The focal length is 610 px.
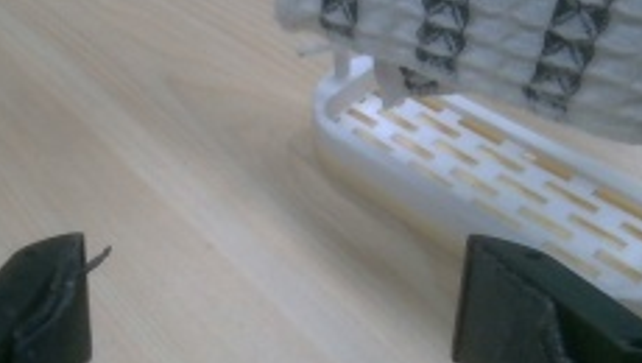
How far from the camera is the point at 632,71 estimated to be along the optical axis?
0.591 feet

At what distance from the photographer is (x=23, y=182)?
11.21 inches

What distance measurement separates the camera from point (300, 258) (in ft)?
0.837

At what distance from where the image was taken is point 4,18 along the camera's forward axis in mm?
383

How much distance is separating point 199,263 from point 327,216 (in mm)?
60

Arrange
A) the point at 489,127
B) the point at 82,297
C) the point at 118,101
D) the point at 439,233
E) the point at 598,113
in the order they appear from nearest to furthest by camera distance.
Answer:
the point at 82,297 < the point at 598,113 < the point at 439,233 < the point at 489,127 < the point at 118,101

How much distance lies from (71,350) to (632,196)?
0.781 feet

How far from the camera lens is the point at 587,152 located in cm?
29.3

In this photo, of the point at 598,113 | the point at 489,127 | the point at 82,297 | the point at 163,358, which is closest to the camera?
the point at 82,297

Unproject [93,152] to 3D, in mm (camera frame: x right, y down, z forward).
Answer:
(-116, -15, 299)

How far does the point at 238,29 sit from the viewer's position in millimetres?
366

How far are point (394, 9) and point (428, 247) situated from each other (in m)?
0.101

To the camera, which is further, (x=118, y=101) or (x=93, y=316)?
(x=118, y=101)

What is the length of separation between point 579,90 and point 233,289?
0.140 metres

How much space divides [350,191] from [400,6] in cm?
9.8

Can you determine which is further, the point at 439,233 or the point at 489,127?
the point at 489,127

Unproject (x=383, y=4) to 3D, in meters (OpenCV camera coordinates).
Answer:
(0.019, -0.056, 0.204)

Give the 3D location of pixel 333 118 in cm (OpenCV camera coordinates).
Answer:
(0.4, -2.9, 29.0)

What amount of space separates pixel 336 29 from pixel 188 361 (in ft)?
0.435

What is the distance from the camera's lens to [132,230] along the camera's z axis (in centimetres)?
26.5

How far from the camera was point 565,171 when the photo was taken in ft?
0.889

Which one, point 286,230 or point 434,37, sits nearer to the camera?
point 434,37

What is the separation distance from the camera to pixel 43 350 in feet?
0.225
